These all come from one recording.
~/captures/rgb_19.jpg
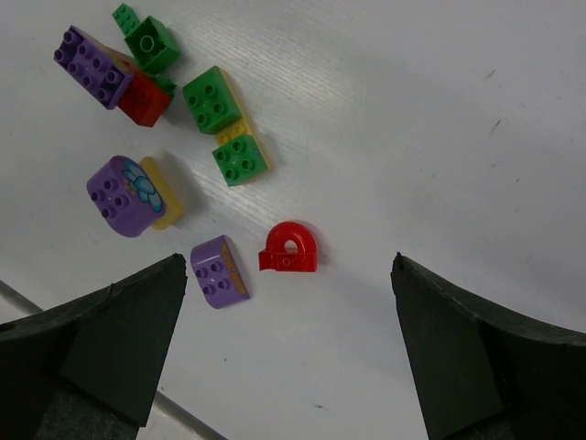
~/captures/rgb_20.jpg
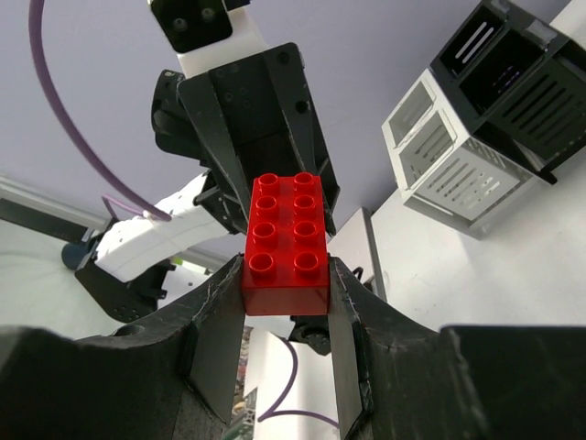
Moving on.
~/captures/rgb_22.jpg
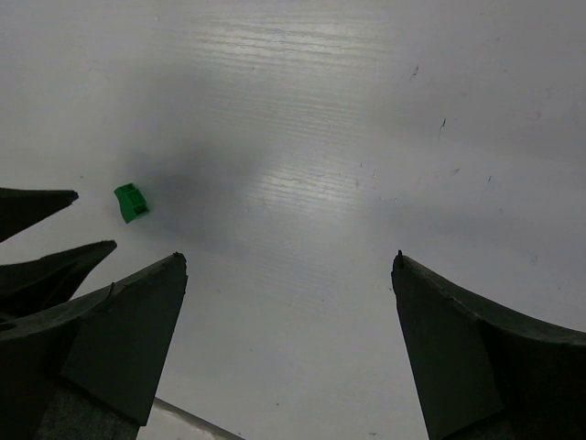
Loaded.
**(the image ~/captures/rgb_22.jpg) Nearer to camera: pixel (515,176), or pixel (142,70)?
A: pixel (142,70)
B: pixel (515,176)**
B: pixel (515,176)

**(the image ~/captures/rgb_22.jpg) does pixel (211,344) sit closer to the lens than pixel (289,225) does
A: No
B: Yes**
A: No

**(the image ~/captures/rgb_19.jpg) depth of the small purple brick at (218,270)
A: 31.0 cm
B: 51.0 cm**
A: 31.0 cm

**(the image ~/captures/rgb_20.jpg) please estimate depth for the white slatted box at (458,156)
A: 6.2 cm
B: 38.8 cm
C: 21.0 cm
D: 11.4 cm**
B: 38.8 cm

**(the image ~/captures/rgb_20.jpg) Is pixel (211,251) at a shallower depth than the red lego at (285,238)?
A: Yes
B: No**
B: No

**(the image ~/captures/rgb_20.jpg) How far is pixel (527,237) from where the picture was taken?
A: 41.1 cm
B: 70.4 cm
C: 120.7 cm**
A: 41.1 cm

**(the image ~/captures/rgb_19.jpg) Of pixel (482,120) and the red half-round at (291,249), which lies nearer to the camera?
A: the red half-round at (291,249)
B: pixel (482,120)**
B: pixel (482,120)

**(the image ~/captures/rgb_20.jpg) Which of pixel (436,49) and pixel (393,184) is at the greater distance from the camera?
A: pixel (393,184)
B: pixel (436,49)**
A: pixel (393,184)

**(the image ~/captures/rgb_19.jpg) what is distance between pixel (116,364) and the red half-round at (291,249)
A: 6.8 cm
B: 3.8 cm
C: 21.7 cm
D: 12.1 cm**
C: 21.7 cm

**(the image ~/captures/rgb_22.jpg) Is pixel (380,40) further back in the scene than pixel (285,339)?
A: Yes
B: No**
B: No

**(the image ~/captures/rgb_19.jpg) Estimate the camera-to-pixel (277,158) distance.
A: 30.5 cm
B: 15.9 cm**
A: 30.5 cm

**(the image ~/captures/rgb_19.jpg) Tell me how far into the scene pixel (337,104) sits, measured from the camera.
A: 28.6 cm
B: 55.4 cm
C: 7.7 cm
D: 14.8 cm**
A: 28.6 cm

